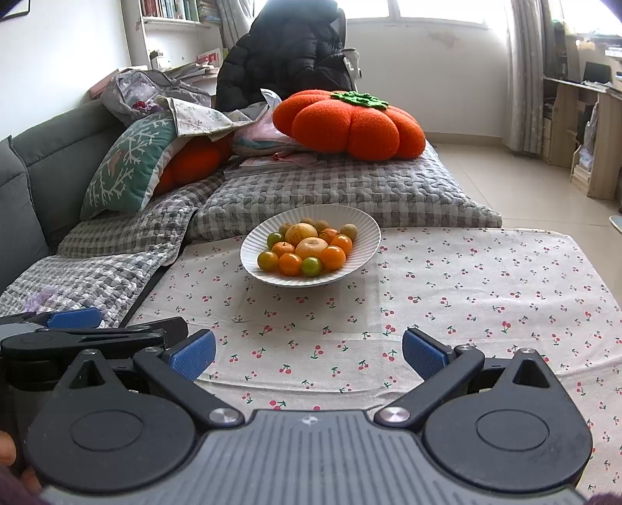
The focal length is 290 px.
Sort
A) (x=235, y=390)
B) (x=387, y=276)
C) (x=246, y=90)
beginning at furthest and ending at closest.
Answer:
(x=246, y=90) → (x=387, y=276) → (x=235, y=390)

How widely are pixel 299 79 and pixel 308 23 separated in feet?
1.28

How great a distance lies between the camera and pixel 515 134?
64.42 inches

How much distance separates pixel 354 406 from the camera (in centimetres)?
25.6

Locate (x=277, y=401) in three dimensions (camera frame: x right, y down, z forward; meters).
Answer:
(-0.033, 0.142, 0.275)

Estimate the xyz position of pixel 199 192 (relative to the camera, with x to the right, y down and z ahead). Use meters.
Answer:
(-0.265, -0.172, 0.650)

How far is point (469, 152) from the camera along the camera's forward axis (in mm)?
1873

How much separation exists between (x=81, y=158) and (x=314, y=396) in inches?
40.32

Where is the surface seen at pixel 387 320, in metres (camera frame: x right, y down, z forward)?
(0.094, 0.069, 0.335)

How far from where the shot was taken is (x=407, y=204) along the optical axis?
47.9 centimetres

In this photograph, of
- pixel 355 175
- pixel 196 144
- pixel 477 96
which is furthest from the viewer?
pixel 477 96

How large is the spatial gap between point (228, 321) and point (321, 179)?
327 mm

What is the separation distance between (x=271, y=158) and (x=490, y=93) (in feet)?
6.96

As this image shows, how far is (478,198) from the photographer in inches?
52.02

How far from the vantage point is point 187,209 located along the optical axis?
556 mm

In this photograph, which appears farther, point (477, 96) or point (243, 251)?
point (477, 96)

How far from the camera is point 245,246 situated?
17.61 inches

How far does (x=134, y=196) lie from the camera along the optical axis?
0.55 metres

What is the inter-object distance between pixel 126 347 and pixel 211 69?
62.27 inches

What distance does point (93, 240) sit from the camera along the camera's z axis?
0.60m

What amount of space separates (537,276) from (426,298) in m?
0.19

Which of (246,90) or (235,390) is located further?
(246,90)
